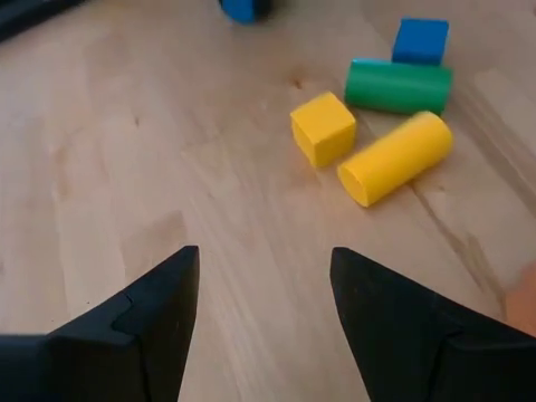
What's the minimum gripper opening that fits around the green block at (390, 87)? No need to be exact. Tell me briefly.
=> It measures about 3 cm.
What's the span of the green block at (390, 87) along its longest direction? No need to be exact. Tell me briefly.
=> Around 6 cm long.
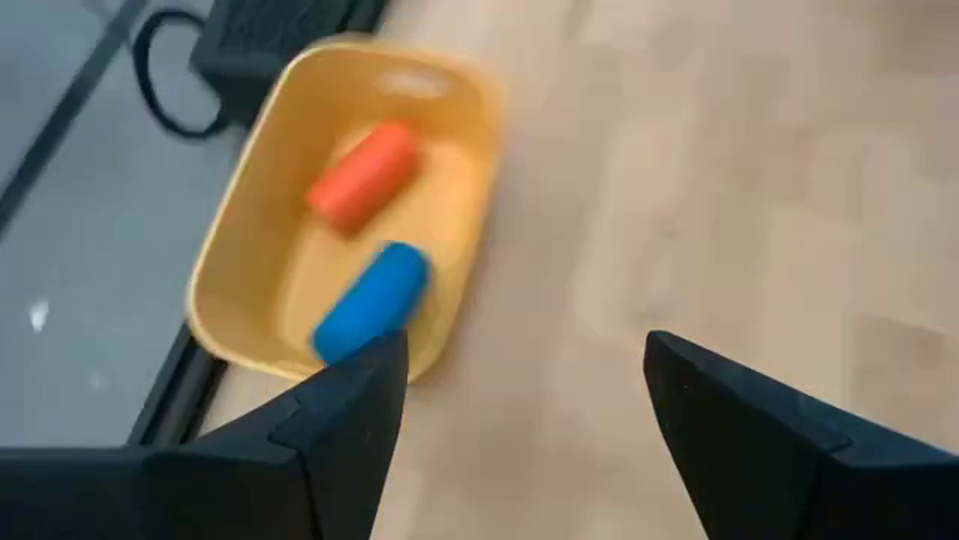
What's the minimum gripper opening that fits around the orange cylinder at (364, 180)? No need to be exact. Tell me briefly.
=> It measures about 3 cm.
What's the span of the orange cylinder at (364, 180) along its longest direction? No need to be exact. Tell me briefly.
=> Around 6 cm long.
